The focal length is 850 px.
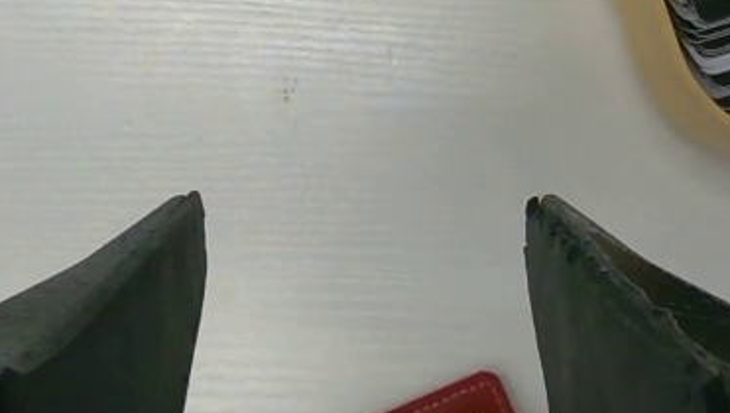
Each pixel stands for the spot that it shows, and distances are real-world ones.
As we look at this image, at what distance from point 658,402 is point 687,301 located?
0.059 ft

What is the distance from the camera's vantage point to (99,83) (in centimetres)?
26.6

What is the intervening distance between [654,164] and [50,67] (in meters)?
0.190

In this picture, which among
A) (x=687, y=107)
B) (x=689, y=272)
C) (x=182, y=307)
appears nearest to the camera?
(x=182, y=307)

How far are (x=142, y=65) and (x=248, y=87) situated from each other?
3.5cm

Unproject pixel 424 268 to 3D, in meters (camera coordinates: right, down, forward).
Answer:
(0.018, 0.018, 0.259)

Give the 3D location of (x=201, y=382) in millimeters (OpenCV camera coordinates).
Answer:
(-49, 52, 263)

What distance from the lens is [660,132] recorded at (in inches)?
10.05

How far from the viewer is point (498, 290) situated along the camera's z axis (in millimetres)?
258

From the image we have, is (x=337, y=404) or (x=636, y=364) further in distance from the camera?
(x=337, y=404)

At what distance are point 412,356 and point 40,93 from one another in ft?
0.466

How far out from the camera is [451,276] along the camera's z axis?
0.259 metres

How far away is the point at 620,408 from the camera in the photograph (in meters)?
0.096

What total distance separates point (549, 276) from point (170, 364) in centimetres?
5.7

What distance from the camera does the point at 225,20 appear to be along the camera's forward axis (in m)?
0.264

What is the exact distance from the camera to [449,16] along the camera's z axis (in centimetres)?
26.0

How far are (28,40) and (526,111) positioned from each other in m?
0.159

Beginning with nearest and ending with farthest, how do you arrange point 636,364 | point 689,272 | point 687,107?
1. point 636,364
2. point 687,107
3. point 689,272

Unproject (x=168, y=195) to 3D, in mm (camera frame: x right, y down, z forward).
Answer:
(-61, -4, 265)

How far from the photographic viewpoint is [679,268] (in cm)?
25.5

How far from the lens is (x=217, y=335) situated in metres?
0.263

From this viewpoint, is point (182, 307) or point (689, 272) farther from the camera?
point (689, 272)
